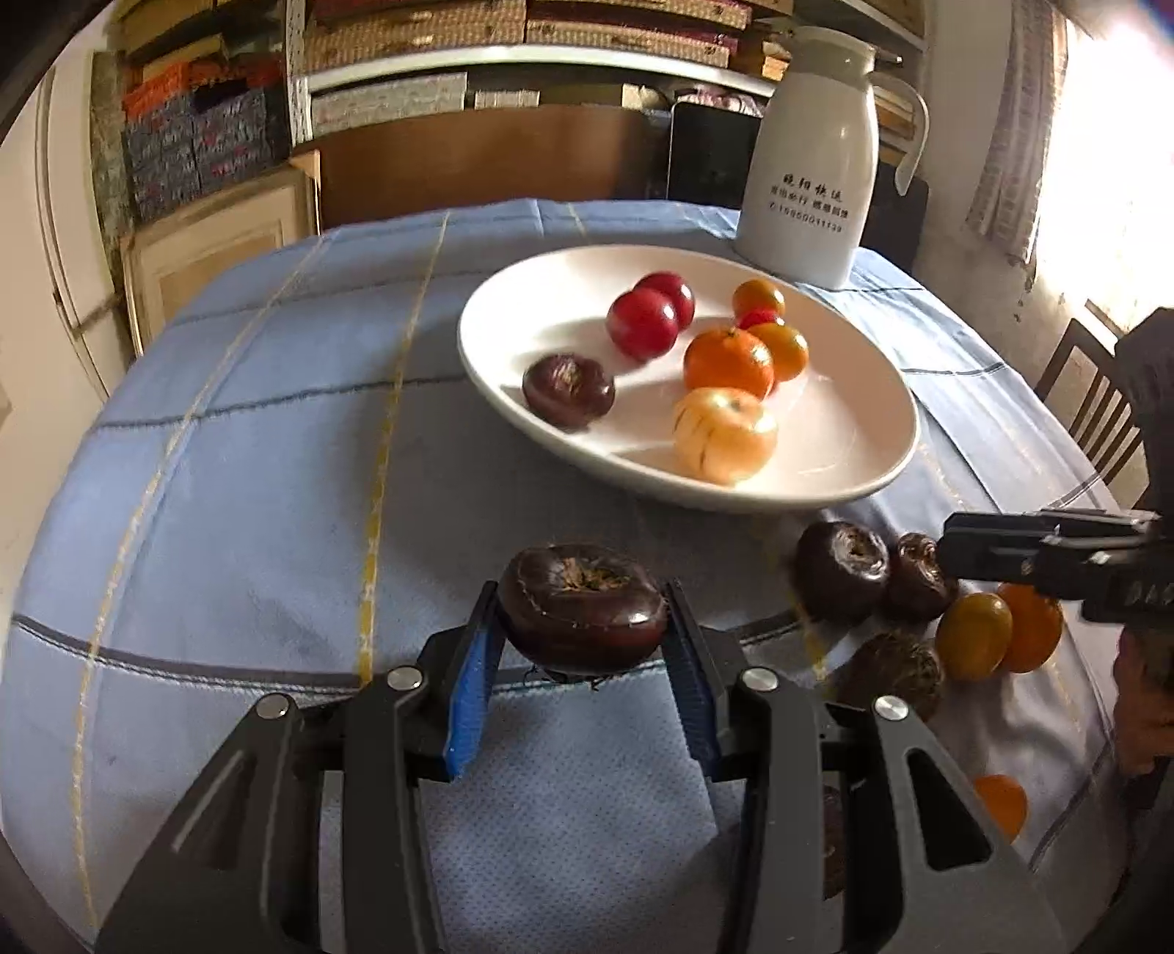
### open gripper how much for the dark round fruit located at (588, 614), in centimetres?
Roughly 4 centimetres

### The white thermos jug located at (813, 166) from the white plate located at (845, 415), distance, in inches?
Roughly 11 inches

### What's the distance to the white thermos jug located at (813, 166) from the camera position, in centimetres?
Roughly 31 centimetres

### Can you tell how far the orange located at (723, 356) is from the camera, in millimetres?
Roughly 195 millimetres

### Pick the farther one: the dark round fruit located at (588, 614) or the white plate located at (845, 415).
The white plate

